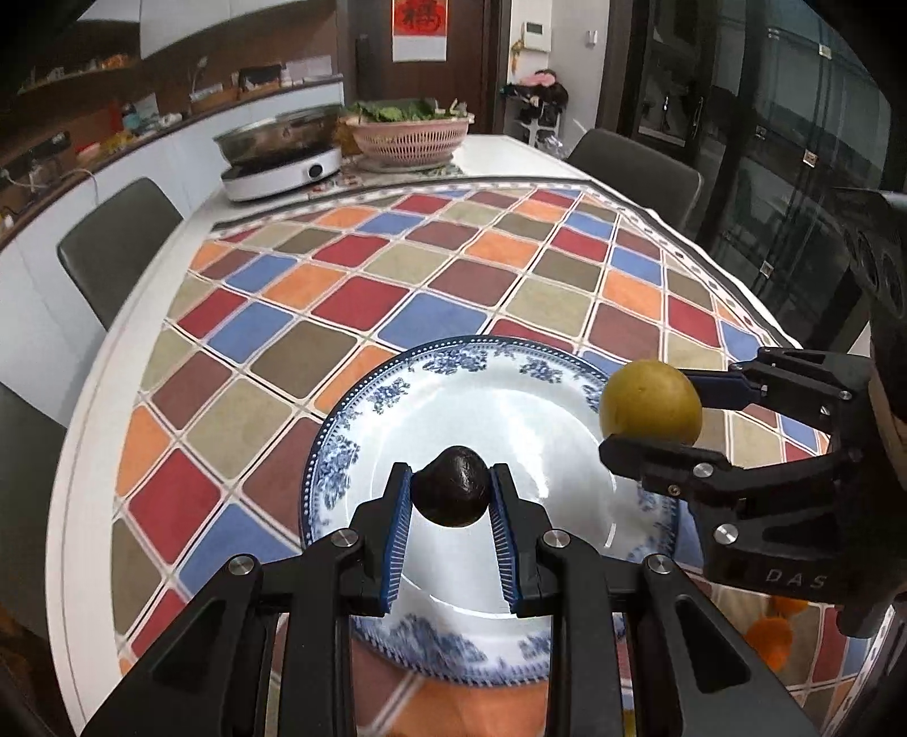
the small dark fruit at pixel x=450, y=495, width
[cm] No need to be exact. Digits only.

3

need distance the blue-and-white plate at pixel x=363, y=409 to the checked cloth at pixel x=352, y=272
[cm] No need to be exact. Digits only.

18

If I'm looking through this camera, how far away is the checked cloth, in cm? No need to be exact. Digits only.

33

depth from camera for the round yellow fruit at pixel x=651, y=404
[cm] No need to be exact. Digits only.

12

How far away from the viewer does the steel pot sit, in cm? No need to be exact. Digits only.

41

